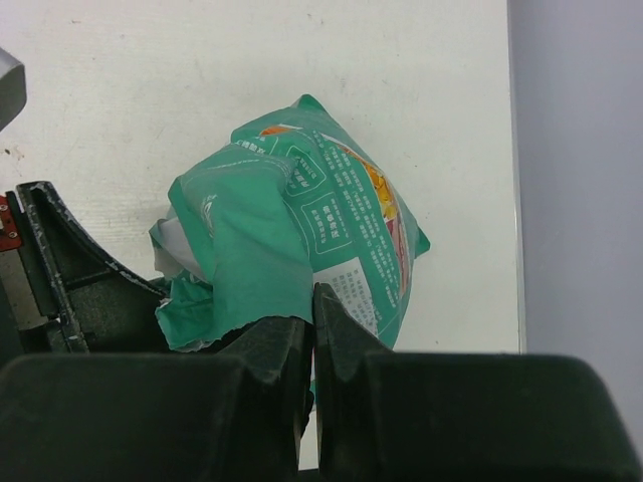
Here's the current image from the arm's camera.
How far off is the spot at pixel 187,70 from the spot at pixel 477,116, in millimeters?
I'd say 365 mm.
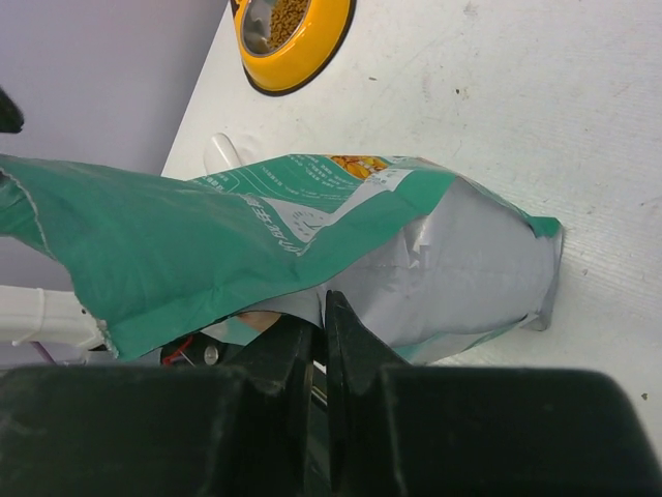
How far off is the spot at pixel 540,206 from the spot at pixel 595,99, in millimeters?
I'd say 103 mm.
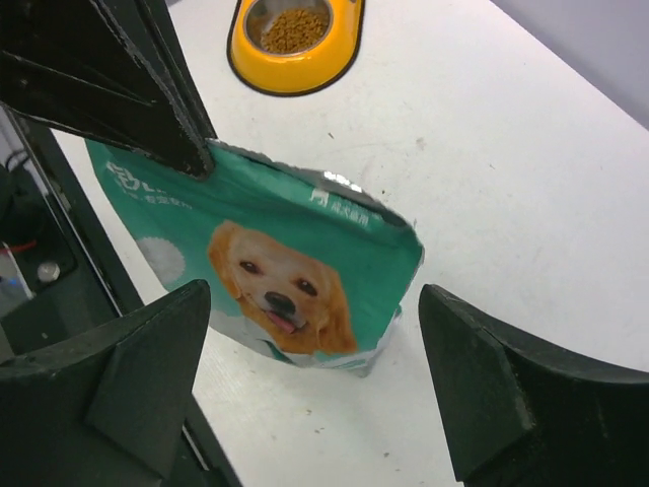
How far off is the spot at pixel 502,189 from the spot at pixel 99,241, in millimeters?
I'd say 564 mm.
